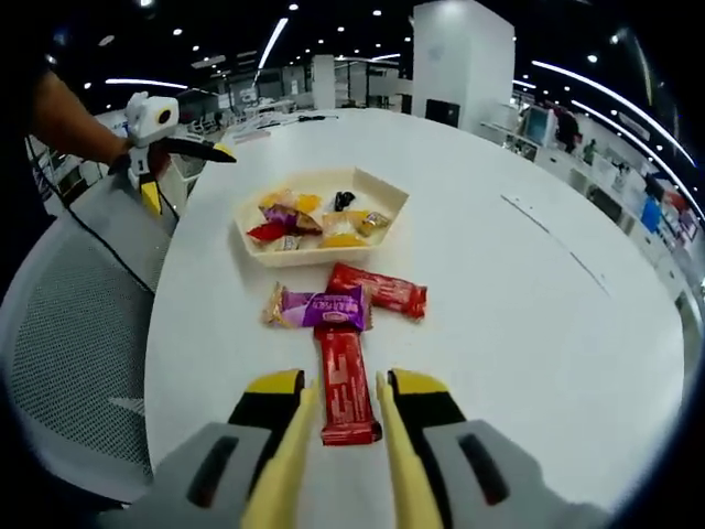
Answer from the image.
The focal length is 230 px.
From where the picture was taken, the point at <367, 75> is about 436.9cm away.
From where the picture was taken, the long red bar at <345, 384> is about 13.2cm away.
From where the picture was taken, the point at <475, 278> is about 21.7cm away.
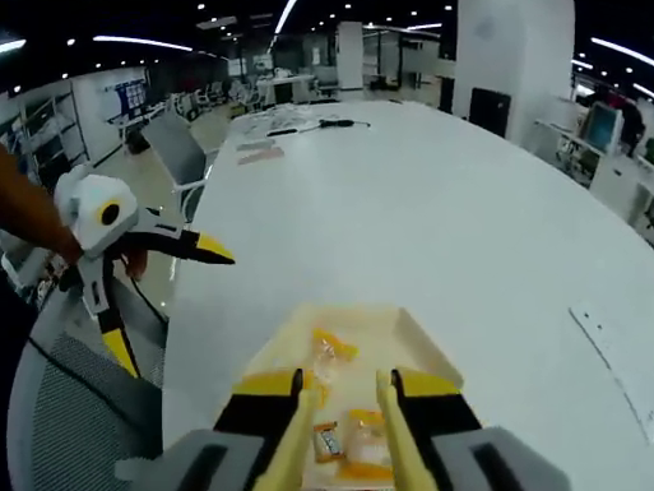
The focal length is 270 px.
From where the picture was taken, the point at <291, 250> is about 43.2cm away.
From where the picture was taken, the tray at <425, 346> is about 25.7cm away.
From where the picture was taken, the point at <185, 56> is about 466.5cm away.
